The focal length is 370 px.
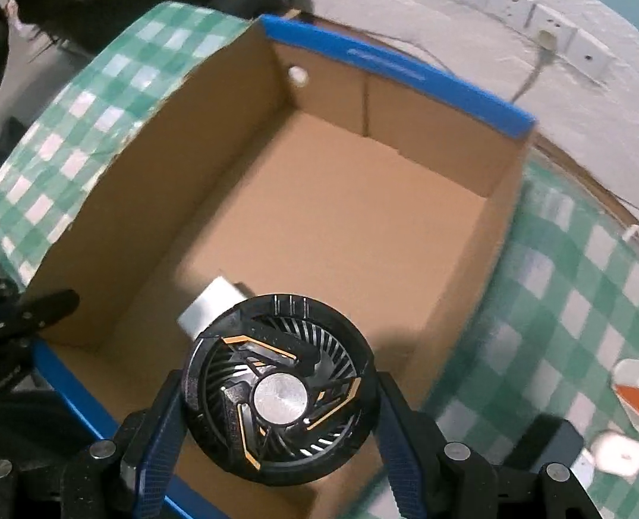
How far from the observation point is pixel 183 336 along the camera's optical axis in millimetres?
281

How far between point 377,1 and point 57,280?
0.871 metres

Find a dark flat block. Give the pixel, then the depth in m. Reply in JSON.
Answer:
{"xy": [553, 441], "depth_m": 0.206}

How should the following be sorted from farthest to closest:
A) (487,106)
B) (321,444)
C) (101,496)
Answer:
(487,106), (321,444), (101,496)

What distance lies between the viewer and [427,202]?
0.309m

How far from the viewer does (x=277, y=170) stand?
328 mm

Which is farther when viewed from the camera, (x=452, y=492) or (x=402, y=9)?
(x=402, y=9)

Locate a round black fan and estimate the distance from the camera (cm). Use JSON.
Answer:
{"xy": [279, 390], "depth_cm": 9.3}

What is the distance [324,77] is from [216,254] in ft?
0.592

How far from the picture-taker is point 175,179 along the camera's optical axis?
10.73 inches

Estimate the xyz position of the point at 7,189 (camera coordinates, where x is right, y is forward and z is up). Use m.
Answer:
(-0.406, 0.348, 0.105)

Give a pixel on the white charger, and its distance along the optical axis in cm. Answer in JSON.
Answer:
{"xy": [211, 301], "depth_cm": 25.9}

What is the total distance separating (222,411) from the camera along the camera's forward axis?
3.71 inches

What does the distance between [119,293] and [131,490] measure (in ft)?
0.820

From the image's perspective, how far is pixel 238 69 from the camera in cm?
27.0

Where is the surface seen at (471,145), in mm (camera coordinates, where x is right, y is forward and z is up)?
(121, 262, 90)

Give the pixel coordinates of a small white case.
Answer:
(618, 453)

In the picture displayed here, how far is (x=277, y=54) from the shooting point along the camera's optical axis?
11.51 inches

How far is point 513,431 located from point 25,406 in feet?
1.283

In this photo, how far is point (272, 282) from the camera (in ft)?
0.962
